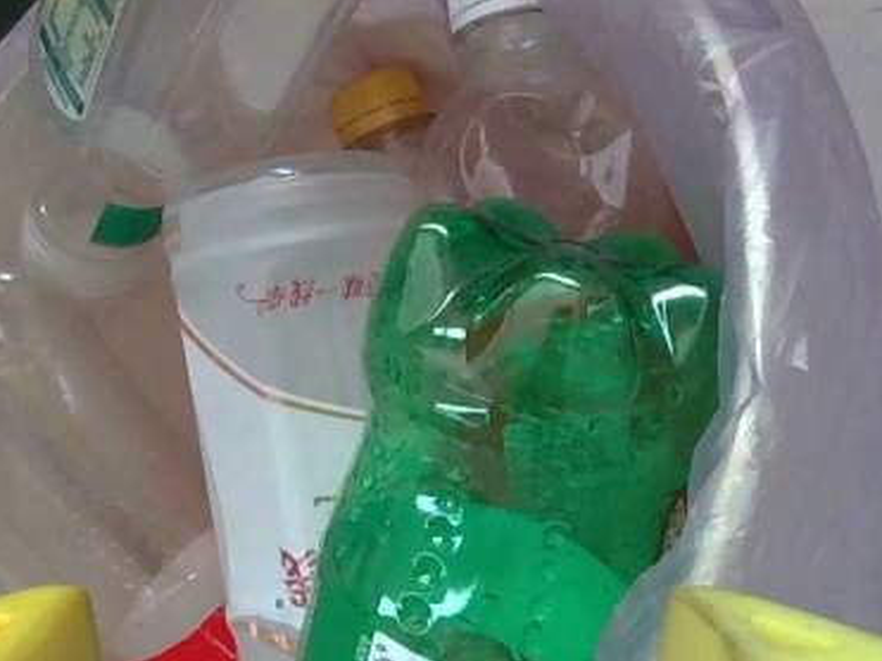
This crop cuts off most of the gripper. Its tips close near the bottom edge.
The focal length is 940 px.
* **the green bottle at (526, 467) distance from fingertips (inches):** 2.1
